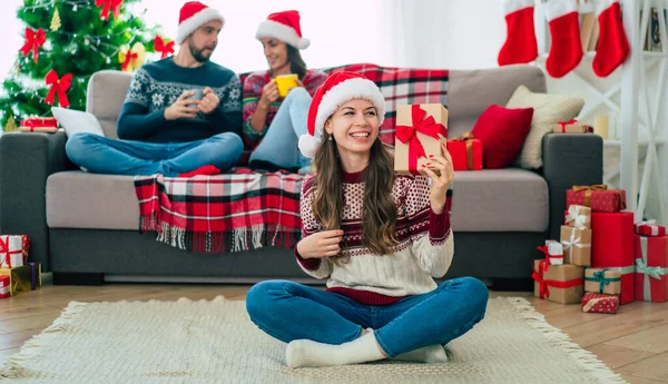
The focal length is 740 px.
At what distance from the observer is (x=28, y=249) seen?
2.65m

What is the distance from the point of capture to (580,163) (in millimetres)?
2535

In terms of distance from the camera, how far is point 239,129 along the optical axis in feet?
10.5

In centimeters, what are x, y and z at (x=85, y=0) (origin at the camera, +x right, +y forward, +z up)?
(-135, 399, 104)

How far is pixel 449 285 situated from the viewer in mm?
1566

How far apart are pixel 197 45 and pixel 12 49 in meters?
1.77

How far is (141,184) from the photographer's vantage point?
2615 mm

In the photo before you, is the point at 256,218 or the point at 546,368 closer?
the point at 546,368

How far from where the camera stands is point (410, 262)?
5.47 ft

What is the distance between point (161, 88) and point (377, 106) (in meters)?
1.64

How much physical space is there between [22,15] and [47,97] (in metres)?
0.52

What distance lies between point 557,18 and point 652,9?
0.45 metres

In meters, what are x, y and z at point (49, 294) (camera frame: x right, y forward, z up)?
(-0.98, 2.53, -0.35)

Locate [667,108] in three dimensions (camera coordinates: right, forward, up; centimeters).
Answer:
(164, 361, 41)

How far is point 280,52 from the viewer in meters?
3.25

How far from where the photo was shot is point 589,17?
143 inches

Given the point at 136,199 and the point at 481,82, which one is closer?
the point at 136,199

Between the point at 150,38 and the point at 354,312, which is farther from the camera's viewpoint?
the point at 150,38

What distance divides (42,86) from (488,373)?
10.8 feet

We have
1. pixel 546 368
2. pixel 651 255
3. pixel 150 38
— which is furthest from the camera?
pixel 150 38

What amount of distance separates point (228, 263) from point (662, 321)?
4.68 ft

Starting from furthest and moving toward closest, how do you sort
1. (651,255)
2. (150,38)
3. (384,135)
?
(150,38) → (384,135) → (651,255)

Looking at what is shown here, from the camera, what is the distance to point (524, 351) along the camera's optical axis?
174cm
